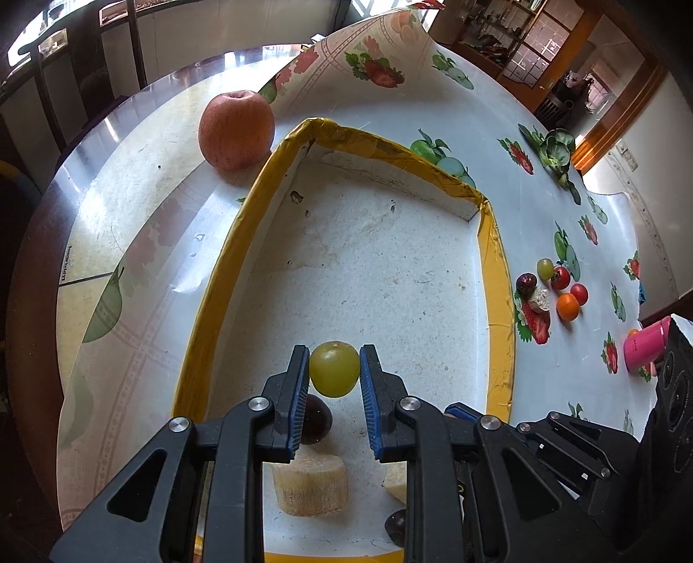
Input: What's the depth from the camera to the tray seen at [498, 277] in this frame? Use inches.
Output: 7.3 inches
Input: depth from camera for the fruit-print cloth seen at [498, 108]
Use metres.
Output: 0.341 metres
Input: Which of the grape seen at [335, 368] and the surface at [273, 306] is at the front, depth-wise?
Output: the grape seen at [335, 368]
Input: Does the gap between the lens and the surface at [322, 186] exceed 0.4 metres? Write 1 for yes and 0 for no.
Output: 0
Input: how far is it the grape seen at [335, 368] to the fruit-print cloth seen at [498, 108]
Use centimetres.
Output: 52.1 centimetres
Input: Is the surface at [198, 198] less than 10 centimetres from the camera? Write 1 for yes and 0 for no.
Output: 0
